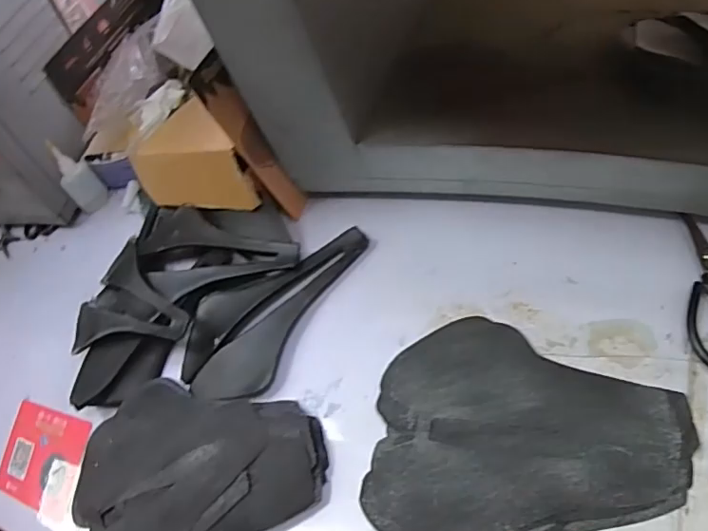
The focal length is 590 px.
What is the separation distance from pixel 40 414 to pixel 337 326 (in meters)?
0.423

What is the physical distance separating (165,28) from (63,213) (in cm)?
40.5

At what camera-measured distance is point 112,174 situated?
0.821 m

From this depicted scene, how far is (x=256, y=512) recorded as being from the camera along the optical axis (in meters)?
0.468

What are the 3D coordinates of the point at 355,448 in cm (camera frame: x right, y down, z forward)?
(-0.2, 15.4, 48.3)

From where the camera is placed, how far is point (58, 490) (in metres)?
0.587

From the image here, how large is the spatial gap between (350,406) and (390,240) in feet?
0.589

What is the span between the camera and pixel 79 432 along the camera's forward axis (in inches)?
24.27

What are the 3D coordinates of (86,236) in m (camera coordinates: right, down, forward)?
(-0.407, -0.058, 0.819)

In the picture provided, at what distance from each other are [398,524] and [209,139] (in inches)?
18.39

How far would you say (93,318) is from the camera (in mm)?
646

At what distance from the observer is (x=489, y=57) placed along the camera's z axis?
0.567 metres

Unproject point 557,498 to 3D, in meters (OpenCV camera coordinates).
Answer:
(0.150, 0.175, 0.395)

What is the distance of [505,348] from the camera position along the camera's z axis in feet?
1.609

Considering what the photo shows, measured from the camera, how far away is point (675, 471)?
37.4 centimetres

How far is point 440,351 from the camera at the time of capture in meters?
0.508

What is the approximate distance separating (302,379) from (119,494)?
0.222 meters
